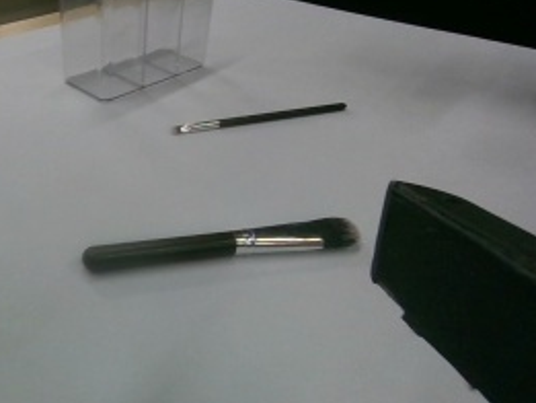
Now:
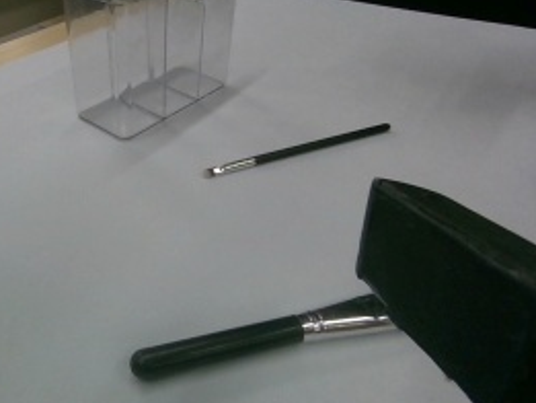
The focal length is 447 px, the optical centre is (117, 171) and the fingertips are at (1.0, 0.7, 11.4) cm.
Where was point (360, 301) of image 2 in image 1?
[291, 226]
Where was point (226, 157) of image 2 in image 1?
[194, 119]
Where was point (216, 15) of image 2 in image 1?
[197, 0]
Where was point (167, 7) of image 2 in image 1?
out of view
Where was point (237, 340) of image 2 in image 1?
[175, 246]
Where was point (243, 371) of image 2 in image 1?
[180, 272]
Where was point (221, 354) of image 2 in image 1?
[161, 256]
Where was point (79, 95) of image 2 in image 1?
[66, 63]
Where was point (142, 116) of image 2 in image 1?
[123, 84]
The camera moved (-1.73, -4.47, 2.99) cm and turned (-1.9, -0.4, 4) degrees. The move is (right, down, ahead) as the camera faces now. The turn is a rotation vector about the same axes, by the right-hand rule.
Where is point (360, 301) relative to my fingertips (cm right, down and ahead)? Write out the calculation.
Same point in image 1: (291, 226)
Lens distortion: small
Without the rotation = (291, 226) rotated by (1.9, 0.4, -4) degrees = (297, 199)
Shift in y = 199 − 301 = -102 px
Pixels from centre = 199 − 171 = 28 px
Depth = (focal length × move down − pixels from centre × move ahead) / shift = (447 × (-4.47) − 28 × 2.99) / (-102) = (-1998.09 − 83.72) / (-102) = -2081.81 / (-102) = 20.4 cm
Right of the camera = (x − centre x) × depth / focal length = (360 − 117) × 20.4 / 447 = 11.1 cm
Down from the camera = (y − centre y) × depth / focal length = (301 − 171) × 20.4 / 447 = 5.9 cm
From the fingertips = (right, down, depth) − fingertips = (11.1, 5.9, 20.4) − (1.0, 0.7, 11.4) = (10.1, 5.2, 9.0) cm
Would the fingertips close on that exact spot? no
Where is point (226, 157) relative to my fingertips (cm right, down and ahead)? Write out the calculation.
Same point in image 1: (194, 119)
Lens distortion: small
Without the rotation = (194, 119) rotated by (1.9, 0.4, -4) degrees = (193, 98)
Shift in y = 98 − 157 = -59 px
Pixels from centre = 98 − 171 = -73 px
Depth = (focal length × move down − pixels from centre × move ahead) / shift = (447 × (-4.47) − (-73) × 2.99) / (-59) = (-1998.09 − (-218.27)) / (-59) = -1779.82 / (-59) = 30.2 cm
Right of the camera = (x − centre x) × depth / focal length = (226 − 117) × 30.2 / 447 = 7.4 cm
Down from the camera = (y − centre y) × depth / focal length = (157 − 171) × 30.2 / 447 = -0.9 cm
From the fingertips = (right, down, depth) − fingertips = (7.4, -0.9, 30.2) − (1.0, 0.7, 11.4) = (6.4, -1.6, 18.8) cm
Would the fingertips close on that exact spot? no
